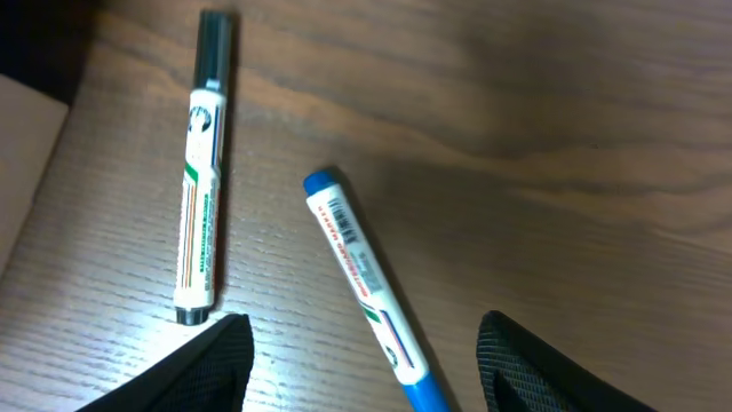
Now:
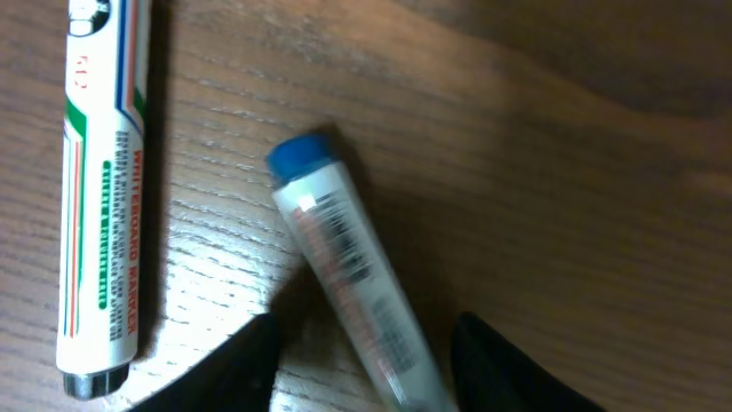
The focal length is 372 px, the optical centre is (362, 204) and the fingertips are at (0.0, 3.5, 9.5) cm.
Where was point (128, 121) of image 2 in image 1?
[216, 174]
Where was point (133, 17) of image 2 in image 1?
[219, 123]
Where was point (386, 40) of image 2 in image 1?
[344, 127]
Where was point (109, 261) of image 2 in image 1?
[205, 246]
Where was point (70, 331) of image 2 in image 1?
[185, 284]
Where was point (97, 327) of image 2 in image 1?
[199, 282]
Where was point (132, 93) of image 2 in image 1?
[217, 160]
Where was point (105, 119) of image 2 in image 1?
[206, 173]
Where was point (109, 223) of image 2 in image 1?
[206, 226]
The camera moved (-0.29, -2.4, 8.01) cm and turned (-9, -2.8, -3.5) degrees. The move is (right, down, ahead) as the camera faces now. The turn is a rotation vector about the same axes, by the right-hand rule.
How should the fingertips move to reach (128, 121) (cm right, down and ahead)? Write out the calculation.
Match in image 1: (216, 174)
Lens distortion: small
Without the rotation = (216, 174) rotated by (9, 2.8, 3.5) degrees = (237, 107)
Parallax in x = 237 - 128 = 109 px
Pixels from centre = 237 - 362 = -125 px
Depth = (focal length · move right - pixels from centre · move ahead) / parallax = (372 · (-0.29) - (-125) · 8.01) / 109 = (-107.88 - (-1001.25)) / 109 = 893.37 / 109 = 8.2 cm
Right of the camera = (x - centre x) · depth / focal length = (128 - 362) · 8.2 / 372 = -5.2 cm
Down from the camera = (y - centre y) · depth / focal length = (121 - 204) · 8.2 / 372 = -1.8 cm
Offset = (right, down, depth) - fingertips = (-5.2, -1.8, 8.2) - (0.0, 3.5, 9.5) = (-5.2, -5.3, -1.3) cm
Between the fingers? no
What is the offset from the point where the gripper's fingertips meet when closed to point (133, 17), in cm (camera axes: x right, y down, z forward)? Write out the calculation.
Match in image 1: (219, 123)
Lens distortion: small
Without the rotation = (219, 123) rotated by (9, 2.8, 3.5) degrees = (240, 53)
Parallax in x = 240 - 133 = 107 px
Pixels from centre = 240 - 362 = -122 px
Depth = (focal length · move right - pixels from centre · move ahead) / parallax = (372 · (-0.29) - (-122) · 8.01) / 107 = (-107.88 - (-977.22)) / 107 = 869.34 / 107 = 8.1 cm
Right of the camera = (x - centre x) · depth / focal length = (133 - 362) · 8.1 / 372 = -5.0 cm
Down from the camera = (y - centre y) · depth / focal length = (17 - 204) · 8.1 / 372 = -4.1 cm
Offset = (right, down, depth) - fingertips = (-5.0, -4.1, 8.1) - (0.0, 3.5, 9.5) = (-5.0, -7.6, -1.4) cm
Between the fingers? no
